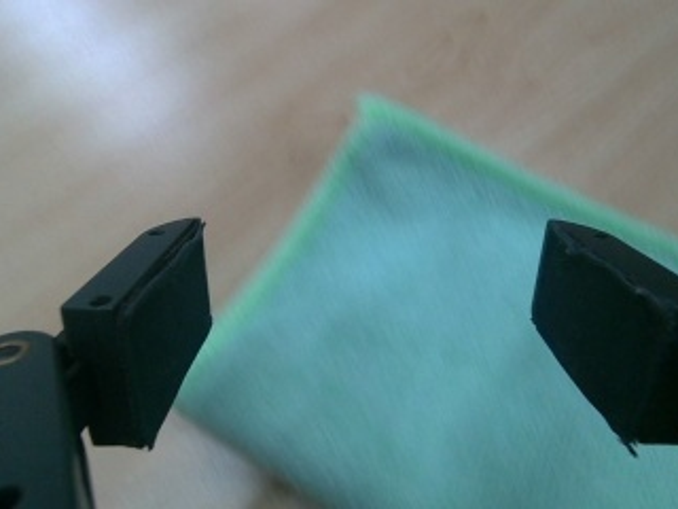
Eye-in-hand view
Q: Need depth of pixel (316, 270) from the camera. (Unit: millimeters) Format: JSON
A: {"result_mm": 156}
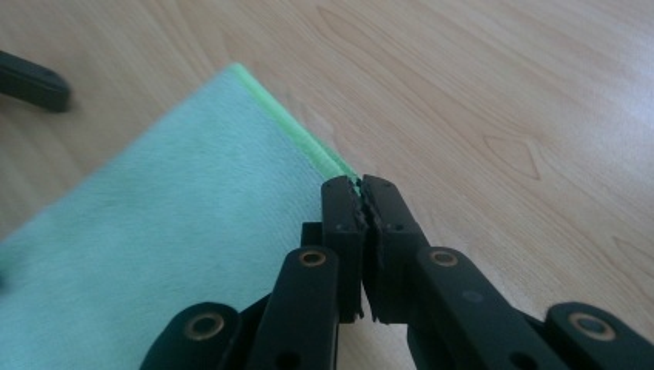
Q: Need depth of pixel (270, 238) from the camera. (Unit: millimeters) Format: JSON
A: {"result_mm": 131}
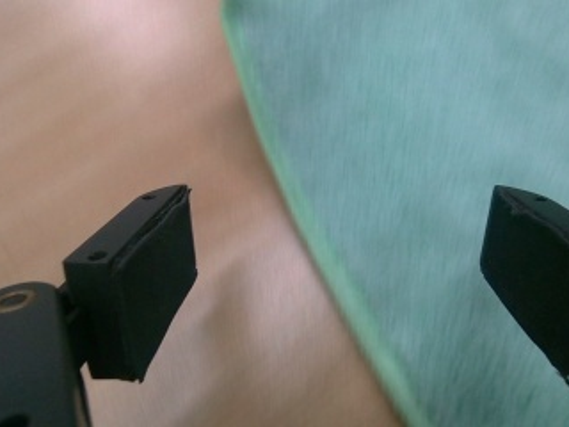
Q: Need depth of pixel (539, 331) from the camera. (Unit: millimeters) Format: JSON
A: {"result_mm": 76}
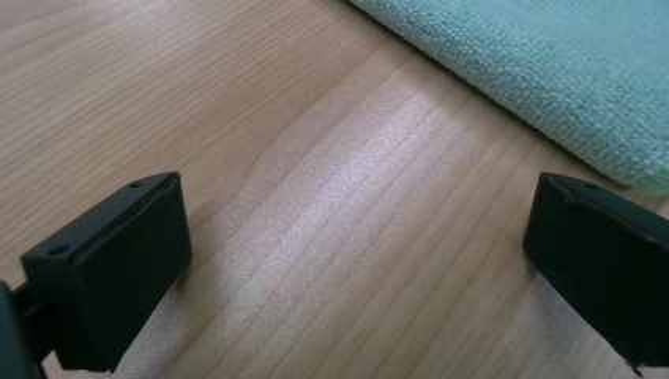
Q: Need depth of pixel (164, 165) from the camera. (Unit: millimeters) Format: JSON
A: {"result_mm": 105}
